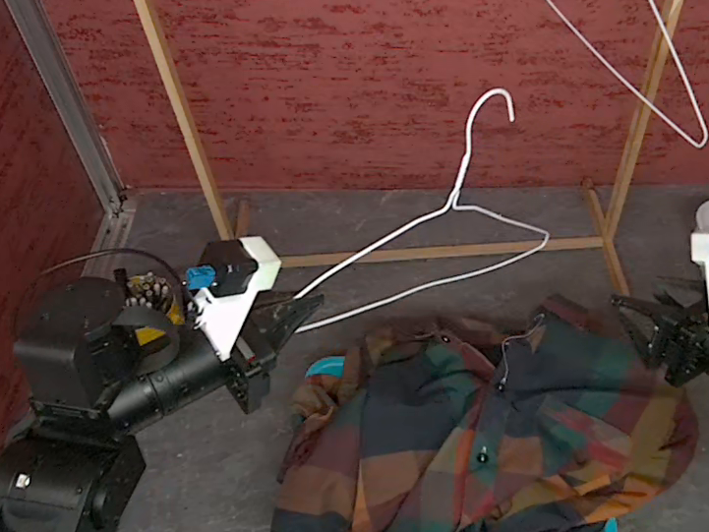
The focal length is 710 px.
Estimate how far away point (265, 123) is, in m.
1.15
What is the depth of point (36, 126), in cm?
103.8
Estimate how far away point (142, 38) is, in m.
0.79
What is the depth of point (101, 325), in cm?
44.9
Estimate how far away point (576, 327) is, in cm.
79.2
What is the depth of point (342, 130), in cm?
116.2
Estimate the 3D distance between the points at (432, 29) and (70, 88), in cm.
55.6
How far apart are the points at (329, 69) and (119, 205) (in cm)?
47.1
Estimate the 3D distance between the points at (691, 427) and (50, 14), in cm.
100.9
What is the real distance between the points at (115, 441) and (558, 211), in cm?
87.5
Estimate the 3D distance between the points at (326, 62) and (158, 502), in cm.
64.7
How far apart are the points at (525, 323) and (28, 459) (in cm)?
52.2
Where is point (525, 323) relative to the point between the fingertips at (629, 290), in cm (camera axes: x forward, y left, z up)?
9.7, 9.2, -4.1
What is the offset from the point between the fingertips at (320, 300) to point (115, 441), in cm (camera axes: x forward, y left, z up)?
-13.3, 11.9, -8.8
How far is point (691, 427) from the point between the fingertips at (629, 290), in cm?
20.7
